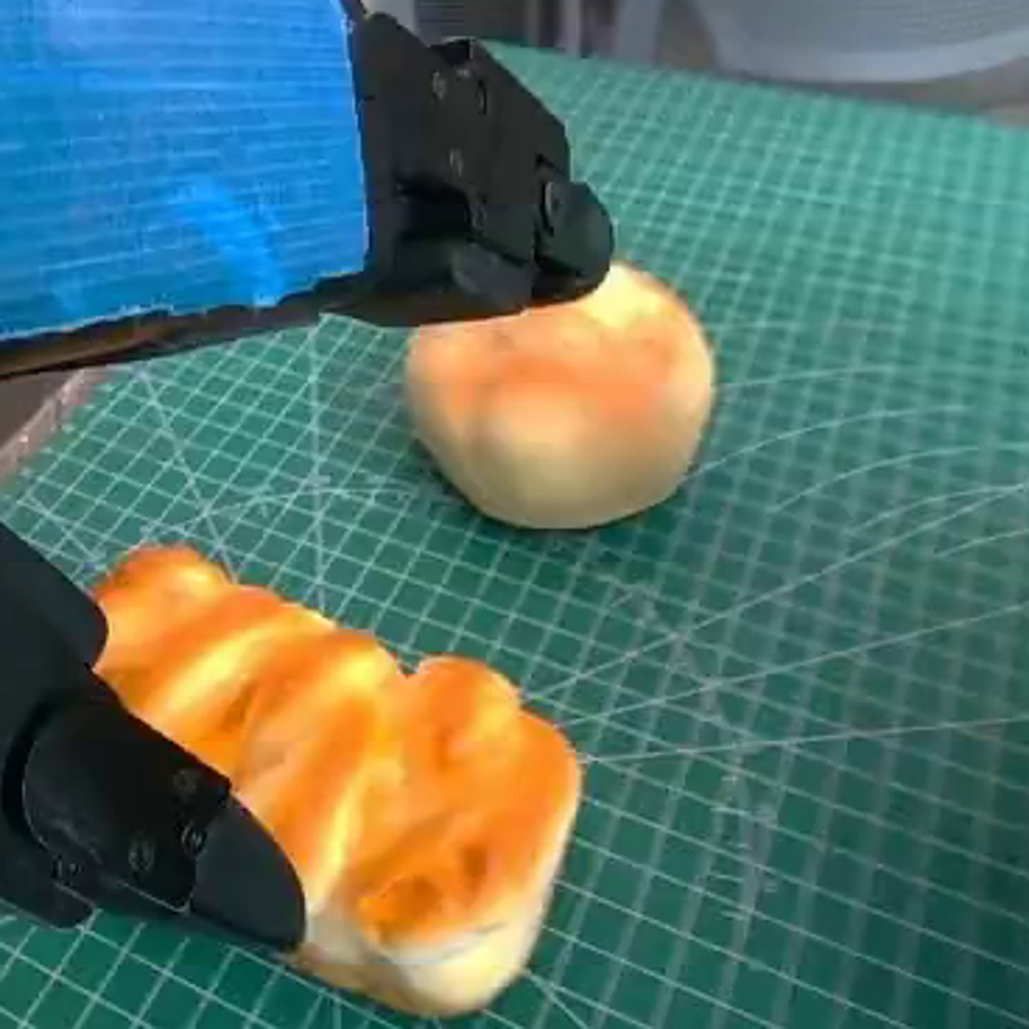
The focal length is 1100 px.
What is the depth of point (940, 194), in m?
0.38
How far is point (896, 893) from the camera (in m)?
0.21
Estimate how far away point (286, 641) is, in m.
0.21
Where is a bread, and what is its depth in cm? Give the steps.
Location: (563, 415)
Endpoints: (432, 453), (710, 360)
Apparent size = sqrt((710 - 432)^2 + (453 - 360)^2) = 293 px
Physical size ≈ 7.2 cm
Depth = focal length * physical size / apparent size = 1100 * 7.2 / 293 = 27.0 cm
